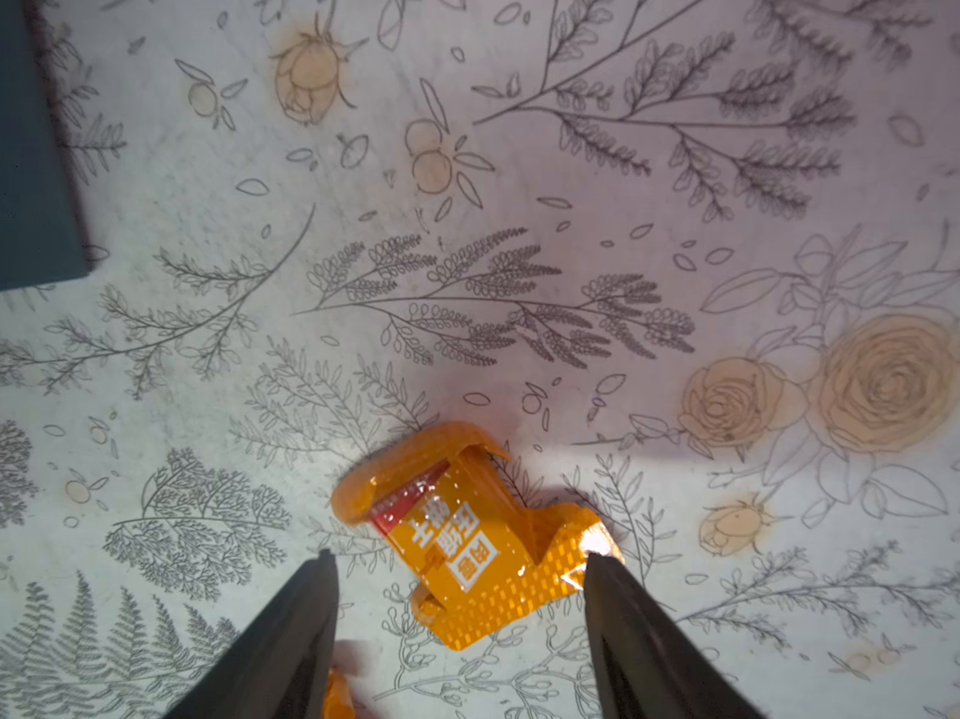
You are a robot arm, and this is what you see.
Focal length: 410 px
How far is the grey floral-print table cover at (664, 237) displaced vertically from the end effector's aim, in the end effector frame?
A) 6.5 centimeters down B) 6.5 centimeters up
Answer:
B) 6.5 centimeters up
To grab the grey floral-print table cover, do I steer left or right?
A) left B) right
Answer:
B) right
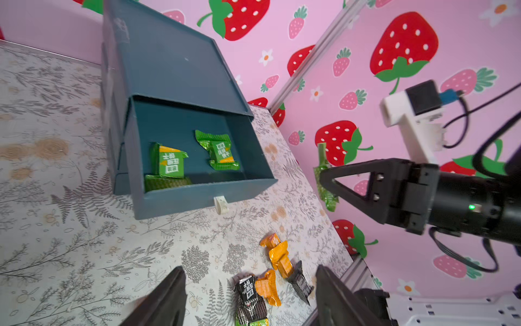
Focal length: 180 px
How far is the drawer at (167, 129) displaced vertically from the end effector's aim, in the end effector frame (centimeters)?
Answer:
1.6 centimeters up.
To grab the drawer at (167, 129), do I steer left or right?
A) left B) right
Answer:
A) left
